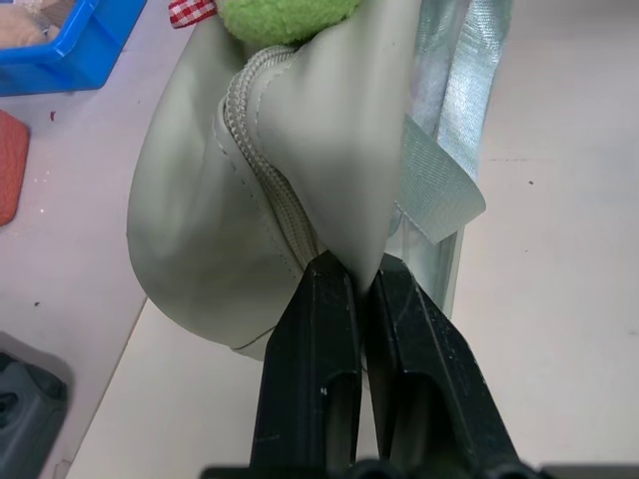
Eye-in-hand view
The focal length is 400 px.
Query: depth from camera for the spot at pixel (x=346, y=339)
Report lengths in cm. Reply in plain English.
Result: The spot at pixel (x=346, y=339) lies at roughly 6 centimetres from the camera.
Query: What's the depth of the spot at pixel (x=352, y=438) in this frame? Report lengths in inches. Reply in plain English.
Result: In camera coordinates, the spot at pixel (x=352, y=438) has a depth of 3 inches.
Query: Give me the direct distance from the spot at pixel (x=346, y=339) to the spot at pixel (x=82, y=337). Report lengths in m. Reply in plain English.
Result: Measured point to point, the spot at pixel (x=346, y=339) and the spot at pixel (x=82, y=337) are 0.28 metres apart.
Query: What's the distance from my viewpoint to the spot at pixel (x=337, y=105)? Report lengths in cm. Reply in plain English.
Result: From where the picture was taken, the spot at pixel (x=337, y=105) is about 7 centimetres away.
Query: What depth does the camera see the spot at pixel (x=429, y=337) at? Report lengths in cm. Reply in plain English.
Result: The range from the camera to the spot at pixel (x=429, y=337) is 6 centimetres.
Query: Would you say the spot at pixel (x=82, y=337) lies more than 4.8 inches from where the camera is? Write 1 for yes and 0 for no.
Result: 1
